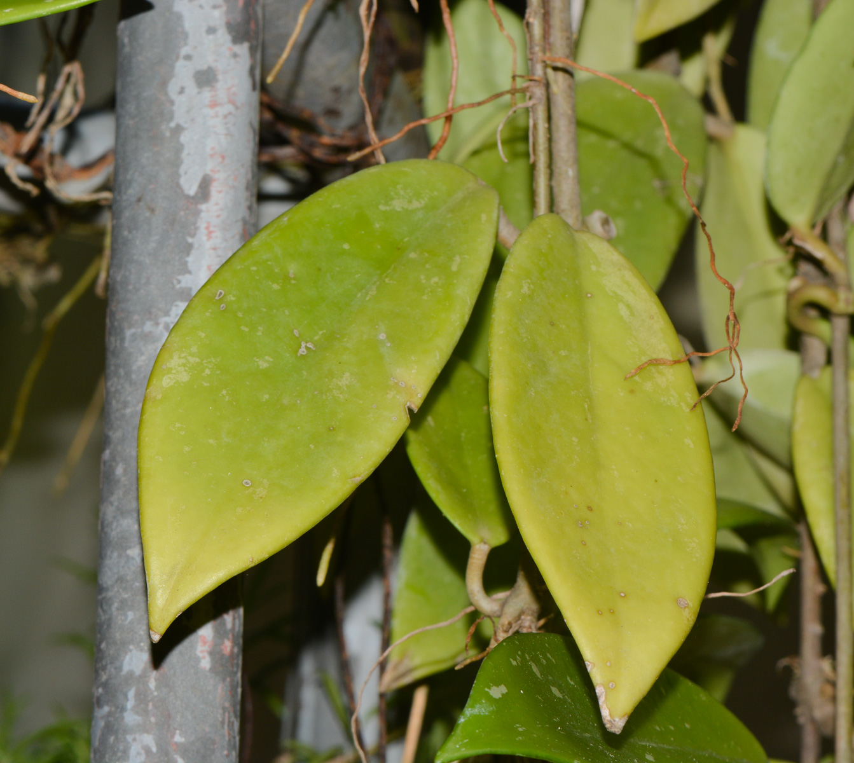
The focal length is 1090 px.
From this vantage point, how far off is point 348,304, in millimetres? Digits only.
247

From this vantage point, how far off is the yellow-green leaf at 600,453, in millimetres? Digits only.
234

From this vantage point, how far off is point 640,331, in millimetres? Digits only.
257

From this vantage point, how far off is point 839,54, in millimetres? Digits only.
326

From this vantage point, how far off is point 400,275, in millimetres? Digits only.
251

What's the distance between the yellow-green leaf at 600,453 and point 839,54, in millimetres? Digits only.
169

